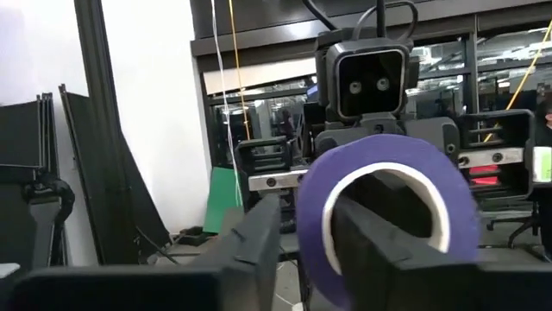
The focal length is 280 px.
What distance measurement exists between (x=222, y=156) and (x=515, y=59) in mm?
4212

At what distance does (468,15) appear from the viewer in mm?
3492

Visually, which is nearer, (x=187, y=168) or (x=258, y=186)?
(x=258, y=186)

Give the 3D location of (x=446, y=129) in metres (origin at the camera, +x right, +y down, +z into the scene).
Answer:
(0.099, -0.016, 0.166)

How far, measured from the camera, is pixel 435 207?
97mm

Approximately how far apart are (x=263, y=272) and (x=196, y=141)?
4.333 meters

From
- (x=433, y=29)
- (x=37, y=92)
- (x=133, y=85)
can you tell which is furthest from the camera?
(x=433, y=29)

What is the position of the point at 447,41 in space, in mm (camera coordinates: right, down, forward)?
(2259, -1555, 3765)

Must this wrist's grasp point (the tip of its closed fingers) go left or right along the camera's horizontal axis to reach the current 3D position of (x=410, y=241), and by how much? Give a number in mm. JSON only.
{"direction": "right", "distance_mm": 21}

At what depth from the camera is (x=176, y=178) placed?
387.0 cm

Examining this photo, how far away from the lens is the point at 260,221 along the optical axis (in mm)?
80

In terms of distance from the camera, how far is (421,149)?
0.098 meters

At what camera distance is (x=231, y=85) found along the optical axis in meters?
4.340

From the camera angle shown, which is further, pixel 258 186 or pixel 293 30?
pixel 293 30

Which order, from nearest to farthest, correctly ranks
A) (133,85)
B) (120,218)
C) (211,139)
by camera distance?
(120,218), (133,85), (211,139)

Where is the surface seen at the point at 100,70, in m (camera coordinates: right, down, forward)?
(-0.305, -0.143, 0.467)

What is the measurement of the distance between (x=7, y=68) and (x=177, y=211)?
94.33 inches

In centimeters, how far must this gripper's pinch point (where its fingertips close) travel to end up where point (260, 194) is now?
9.1

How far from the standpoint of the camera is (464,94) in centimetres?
376.1

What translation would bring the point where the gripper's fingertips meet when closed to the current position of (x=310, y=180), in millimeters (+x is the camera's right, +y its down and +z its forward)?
(0, -9, -5)

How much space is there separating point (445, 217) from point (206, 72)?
15.239 feet

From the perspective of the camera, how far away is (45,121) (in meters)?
2.013

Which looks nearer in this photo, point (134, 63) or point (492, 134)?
point (492, 134)

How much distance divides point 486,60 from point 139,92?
14.551ft

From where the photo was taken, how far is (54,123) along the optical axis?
6.829 ft

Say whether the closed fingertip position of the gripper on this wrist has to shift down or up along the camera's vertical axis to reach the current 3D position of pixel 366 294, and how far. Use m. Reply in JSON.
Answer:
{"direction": "down", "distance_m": 0.017}

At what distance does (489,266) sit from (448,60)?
461.3cm
